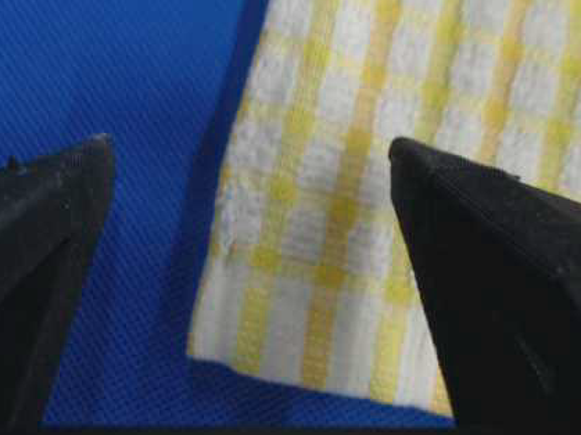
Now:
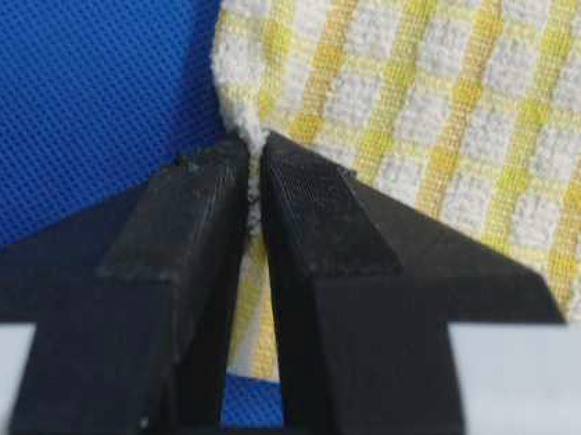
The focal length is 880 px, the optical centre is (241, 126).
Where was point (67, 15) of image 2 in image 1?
[100, 26]
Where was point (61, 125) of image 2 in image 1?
[92, 126]
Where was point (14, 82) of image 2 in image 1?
[49, 85]
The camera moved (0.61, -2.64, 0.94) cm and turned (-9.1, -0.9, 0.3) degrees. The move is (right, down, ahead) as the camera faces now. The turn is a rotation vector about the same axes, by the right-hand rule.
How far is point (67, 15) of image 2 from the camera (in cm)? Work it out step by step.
Same point in image 1: (100, 26)
Lens distortion: small
Without the rotation = (100, 26) rotated by (9.1, 0.9, -0.3) degrees = (109, -118)
Shift in y = -118 - 15 = -133 px
Pixels from centre = -118 - 126 = -244 px
Depth = (focal length * move down - pixels from centre * move ahead) / shift = (880 * (-2.64) - (-244) * 0.94) / (-133) = (-2323.2 - (-229.36)) / (-133) = -2093.84 / (-133) = 15.7 cm
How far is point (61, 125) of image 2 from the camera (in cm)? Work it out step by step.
Same point in image 1: (92, 126)
Lens distortion: small
Without the rotation = (92, 126) rotated by (9.1, 0.9, -0.3) degrees = (104, -14)
Shift in y = -14 - 125 = -139 px
Pixels from centre = -14 - 126 = -140 px
Depth = (focal length * move down - pixels from centre * move ahead) / shift = (880 * (-2.64) - (-140) * 0.94) / (-139) = (-2323.2 - (-131.6)) / (-139) = -2191.6 / (-139) = 15.8 cm
